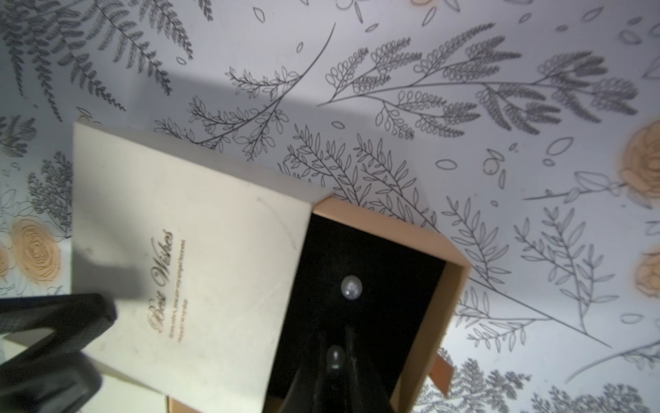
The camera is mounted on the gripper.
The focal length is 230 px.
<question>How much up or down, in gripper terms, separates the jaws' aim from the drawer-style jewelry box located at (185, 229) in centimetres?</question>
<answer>Up by 4.6 cm.</answer>
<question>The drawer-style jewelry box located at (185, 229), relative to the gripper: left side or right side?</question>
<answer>Left.</answer>
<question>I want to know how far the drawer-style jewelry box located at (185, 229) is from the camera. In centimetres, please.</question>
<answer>8.1 cm.</answer>
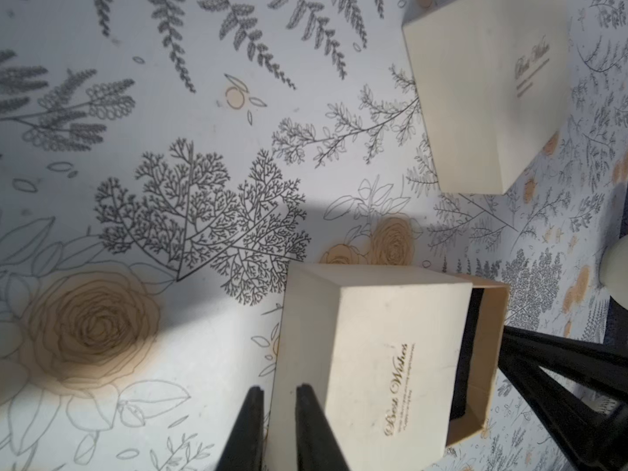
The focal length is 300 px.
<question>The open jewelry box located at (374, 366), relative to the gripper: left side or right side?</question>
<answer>Right.</answer>
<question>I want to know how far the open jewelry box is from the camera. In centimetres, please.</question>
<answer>12.0 cm.</answer>
